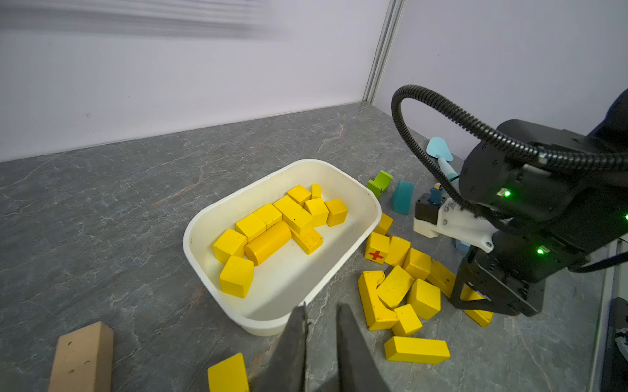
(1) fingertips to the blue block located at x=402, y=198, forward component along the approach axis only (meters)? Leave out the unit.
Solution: 0.305
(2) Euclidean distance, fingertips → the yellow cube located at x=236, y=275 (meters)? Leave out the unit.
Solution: 0.185
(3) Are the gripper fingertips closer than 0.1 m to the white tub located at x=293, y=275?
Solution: no
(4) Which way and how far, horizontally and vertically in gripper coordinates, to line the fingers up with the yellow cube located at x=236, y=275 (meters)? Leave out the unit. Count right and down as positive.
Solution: (-0.091, 0.104)
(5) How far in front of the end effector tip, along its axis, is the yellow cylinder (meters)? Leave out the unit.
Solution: 0.180
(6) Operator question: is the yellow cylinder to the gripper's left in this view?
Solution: yes
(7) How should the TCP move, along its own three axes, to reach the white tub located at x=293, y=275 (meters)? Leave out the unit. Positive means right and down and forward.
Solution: (-0.031, 0.138, 0.155)
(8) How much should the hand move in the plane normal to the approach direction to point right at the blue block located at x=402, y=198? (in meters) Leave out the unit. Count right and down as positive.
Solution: (0.162, 0.108)
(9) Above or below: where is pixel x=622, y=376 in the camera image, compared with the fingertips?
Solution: below
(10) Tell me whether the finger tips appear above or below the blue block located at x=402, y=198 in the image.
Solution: below
